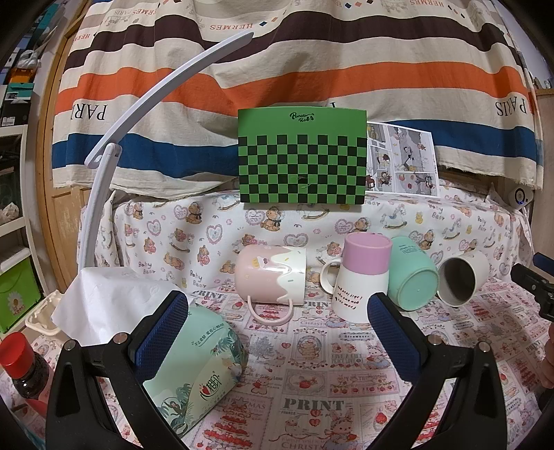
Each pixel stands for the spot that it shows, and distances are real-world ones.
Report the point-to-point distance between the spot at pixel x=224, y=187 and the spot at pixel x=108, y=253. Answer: Approx. 11.4 inches
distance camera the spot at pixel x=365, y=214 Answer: Approx. 11.7 inches
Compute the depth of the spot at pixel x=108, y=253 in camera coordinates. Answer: Approx. 13.5 inches
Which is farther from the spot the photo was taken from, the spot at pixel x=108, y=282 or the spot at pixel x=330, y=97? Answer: The spot at pixel x=330, y=97
